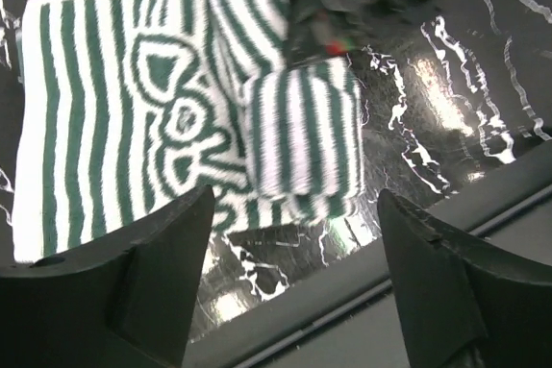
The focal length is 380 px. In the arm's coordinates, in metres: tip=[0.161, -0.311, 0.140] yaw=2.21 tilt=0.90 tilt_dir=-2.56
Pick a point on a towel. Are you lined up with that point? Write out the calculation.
Towel: at (163, 91)
Spot straight below the gripper: (288, 189)
Offset right in the image ≈ -0.083 m
Offset up in the image ≈ 0.063 m
Image right, in the arm's axes = (cos(yaw), sin(yaw)) = (cos(2.21), sin(2.21)) = (-0.597, 0.803)
Image up, in the arm's axes = (-sin(yaw), cos(yaw)) = (-0.803, -0.597)
Move = offset right × image right + offset up × image up = -0.083 × (-0.597, 0.803) + 0.063 × (-0.803, -0.597) = (-0.001, -0.104) m
New position = tip + move = (0.161, -0.311) + (-0.001, -0.104) = (0.160, -0.415) m
Length of the move = √((-0.001)² + (-0.104)²) = 0.104 m
Lined up (within 0.02 m)? 0.104 ≥ 0.02, so no
